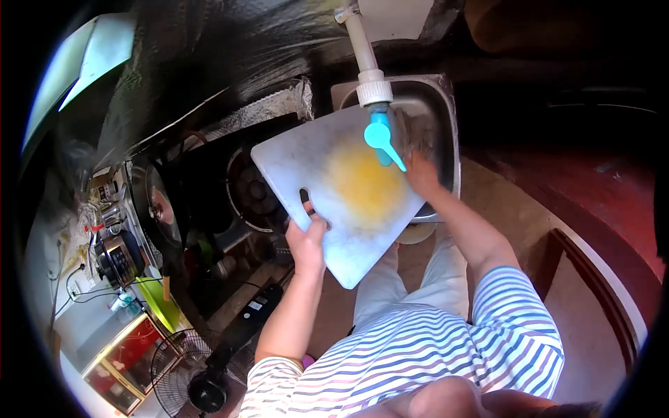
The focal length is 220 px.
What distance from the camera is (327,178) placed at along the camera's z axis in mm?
381

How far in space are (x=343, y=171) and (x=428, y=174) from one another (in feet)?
0.65

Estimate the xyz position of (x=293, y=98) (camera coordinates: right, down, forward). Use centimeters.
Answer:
(-13.0, -27.7, 47.3)

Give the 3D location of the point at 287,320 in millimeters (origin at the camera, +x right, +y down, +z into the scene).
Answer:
(-97, 183, 312)

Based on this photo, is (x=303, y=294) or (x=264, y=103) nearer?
(x=303, y=294)

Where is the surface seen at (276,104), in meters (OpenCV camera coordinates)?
(-0.180, -0.276, 0.493)

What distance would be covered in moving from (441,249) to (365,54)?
62.8cm

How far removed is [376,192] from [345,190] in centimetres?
7.3

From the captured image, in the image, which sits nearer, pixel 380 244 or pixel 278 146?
pixel 278 146

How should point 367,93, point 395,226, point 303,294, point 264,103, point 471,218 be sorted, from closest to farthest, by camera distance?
point 367,93
point 303,294
point 471,218
point 395,226
point 264,103

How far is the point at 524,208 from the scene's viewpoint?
33.50 inches

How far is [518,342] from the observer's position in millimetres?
123

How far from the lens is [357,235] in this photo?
15.45 inches

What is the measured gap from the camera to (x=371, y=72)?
0.23 metres

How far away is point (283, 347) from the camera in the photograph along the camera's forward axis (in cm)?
29.9

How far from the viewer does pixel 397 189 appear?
0.47m

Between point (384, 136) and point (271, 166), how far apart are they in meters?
0.19

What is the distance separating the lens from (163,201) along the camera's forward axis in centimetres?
55.0

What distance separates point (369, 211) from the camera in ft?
1.35

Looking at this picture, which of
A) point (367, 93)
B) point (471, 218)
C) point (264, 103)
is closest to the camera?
point (367, 93)

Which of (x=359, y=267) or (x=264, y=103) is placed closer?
(x=359, y=267)

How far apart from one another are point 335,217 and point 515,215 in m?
1.10

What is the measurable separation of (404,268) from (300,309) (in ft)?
3.51
